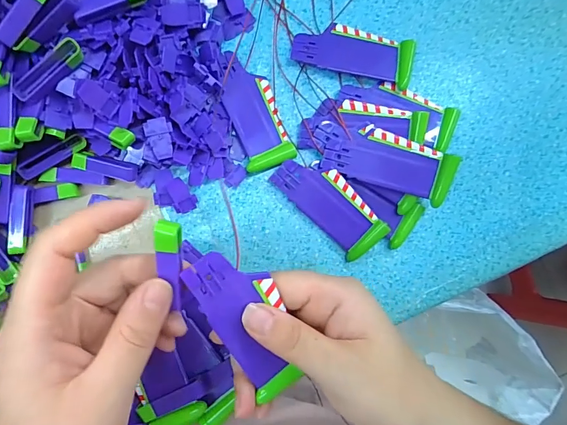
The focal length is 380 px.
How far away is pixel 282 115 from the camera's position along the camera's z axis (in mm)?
287

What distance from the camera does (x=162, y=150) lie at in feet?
0.83

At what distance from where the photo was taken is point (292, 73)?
11.33 inches

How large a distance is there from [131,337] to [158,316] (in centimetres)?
1.6

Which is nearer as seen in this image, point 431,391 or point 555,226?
point 431,391

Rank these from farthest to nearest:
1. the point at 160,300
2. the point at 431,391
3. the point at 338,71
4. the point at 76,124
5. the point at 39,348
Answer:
1. the point at 338,71
2. the point at 76,124
3. the point at 431,391
4. the point at 160,300
5. the point at 39,348

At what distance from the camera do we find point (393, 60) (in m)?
0.29

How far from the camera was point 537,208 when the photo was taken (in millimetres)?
310

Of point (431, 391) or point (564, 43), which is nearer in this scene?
point (431, 391)

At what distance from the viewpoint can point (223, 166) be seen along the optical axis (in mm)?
272

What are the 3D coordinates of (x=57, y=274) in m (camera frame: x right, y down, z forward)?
(-0.094, 0.026, 0.151)

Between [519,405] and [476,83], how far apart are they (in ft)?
2.07

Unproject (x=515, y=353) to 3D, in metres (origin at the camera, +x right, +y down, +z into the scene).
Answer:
(0.404, 0.247, 0.700)

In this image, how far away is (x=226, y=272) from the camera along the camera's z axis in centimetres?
18.7

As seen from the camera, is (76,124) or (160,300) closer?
(160,300)

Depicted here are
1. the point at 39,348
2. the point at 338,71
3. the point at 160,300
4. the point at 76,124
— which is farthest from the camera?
the point at 338,71

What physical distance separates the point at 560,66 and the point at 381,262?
20.7 centimetres

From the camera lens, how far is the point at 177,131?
25.5 centimetres

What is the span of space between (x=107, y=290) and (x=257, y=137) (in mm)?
149

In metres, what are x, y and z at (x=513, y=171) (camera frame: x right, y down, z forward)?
(0.175, -0.031, 0.306)

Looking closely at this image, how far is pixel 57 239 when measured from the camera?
0.15m

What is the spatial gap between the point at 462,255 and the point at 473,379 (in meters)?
0.54

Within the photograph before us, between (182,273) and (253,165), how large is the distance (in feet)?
0.39
